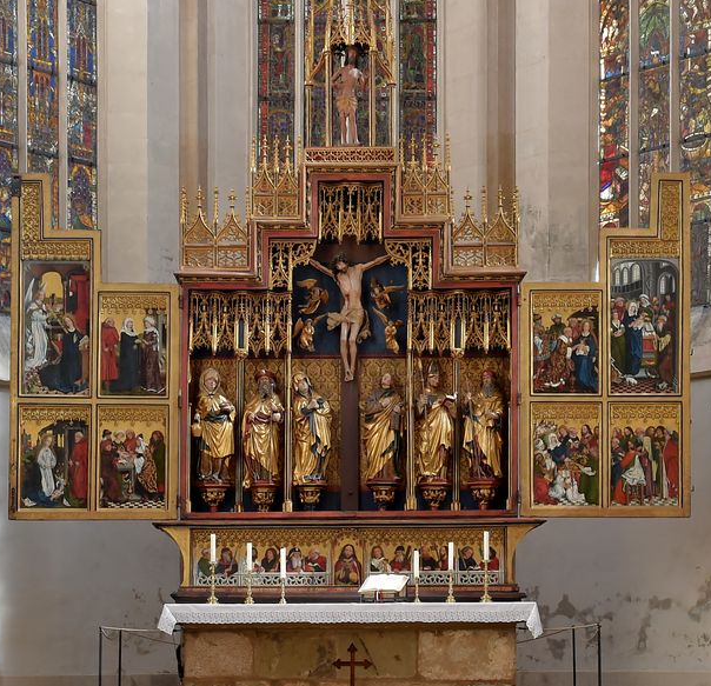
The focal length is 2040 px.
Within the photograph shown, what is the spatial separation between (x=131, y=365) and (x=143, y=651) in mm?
5631

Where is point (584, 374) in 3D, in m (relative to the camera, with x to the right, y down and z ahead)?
(2.23, 0.31, 19.82)

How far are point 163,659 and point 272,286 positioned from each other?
6078mm

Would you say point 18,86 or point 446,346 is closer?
point 446,346

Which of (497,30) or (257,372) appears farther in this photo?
(497,30)

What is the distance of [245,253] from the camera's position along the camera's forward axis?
20.2 meters

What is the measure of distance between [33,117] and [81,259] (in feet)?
20.2

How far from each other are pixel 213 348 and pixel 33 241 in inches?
80.8

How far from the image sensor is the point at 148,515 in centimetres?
1970

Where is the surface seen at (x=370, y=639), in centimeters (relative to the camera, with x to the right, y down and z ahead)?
(14, 278, 1914)

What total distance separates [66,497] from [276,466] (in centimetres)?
206

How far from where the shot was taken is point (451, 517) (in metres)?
19.9

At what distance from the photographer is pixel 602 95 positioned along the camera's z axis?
25847 millimetres

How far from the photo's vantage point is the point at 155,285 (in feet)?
65.5

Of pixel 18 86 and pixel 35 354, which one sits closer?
pixel 35 354

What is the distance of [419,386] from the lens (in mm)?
20273

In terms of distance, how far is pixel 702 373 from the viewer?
77.7 ft

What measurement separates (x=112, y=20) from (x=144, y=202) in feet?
7.94

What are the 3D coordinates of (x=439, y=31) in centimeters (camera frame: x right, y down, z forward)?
(111, -412, 2686)

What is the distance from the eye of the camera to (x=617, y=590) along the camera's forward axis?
2416 cm

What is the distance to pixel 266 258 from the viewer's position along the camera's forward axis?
2008 cm
